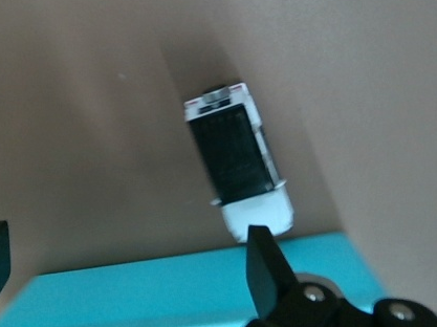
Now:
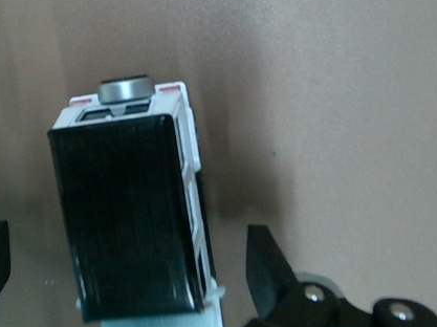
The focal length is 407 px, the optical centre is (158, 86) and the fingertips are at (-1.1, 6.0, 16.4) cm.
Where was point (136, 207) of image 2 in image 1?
[236, 145]
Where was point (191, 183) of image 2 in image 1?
[258, 132]
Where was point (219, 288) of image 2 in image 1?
[283, 180]
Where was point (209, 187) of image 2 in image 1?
[267, 131]
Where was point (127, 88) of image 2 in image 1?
[217, 94]
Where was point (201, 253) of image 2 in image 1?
[270, 164]
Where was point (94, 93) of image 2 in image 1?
[199, 97]
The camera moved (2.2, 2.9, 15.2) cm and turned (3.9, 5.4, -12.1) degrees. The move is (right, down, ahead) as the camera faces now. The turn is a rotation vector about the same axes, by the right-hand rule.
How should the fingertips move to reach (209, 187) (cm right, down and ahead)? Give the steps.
In image 1: (267, 131)
Lens distortion: small, but there's too little parallax to triangulate reliably
Depth by eye: about 18.1 cm
Right of the camera = (x - centre x) * depth / focal length = (209 - 158) * 18.1 / 407 = 2.3 cm
Down from the camera = (y - centre y) * depth / focal length = (187 - 86) * 18.1 / 407 = 4.5 cm
From the fingertips = (right, down, depth) - fingertips = (2.3, 4.5, 18.1) - (-1.1, 6.0, 16.4) = (3.4, -1.5, 1.7) cm
If I closed now, would that point be between the fingertips? no
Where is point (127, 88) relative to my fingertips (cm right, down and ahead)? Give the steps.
In image 1: (217, 94)
Lens distortion: small
Without the rotation = (217, 94) rotated by (-3.9, -5.4, 12.1) degrees = (173, 130)
Disparity in x = 173 - 127 = 46 px
Pixels from centre = 173 - 158 = 15 px
Depth = (focal length * move right - pixels from centre * move ahead) / disparity = (407 * 2.2 - 15 * 15.2) / 46 = (895.4 - 228) / 46 = 667.4 / 46 = 14.5 cm
Right of the camera = (x - centre x) * depth / focal length = (127 - 158) * 14.5 / 407 = -1.1 cm
Down from the camera = (y - centre y) * depth / focal length = (88 - 86) * 14.5 / 407 = 0.1 cm
From the fingertips = (right, down, depth) - fingertips = (-1.1, 0.1, 14.5) - (-1.1, 6.0, 16.4) = (0.0, -5.9, -1.9) cm
If I closed now, would that point be between the fingertips? no
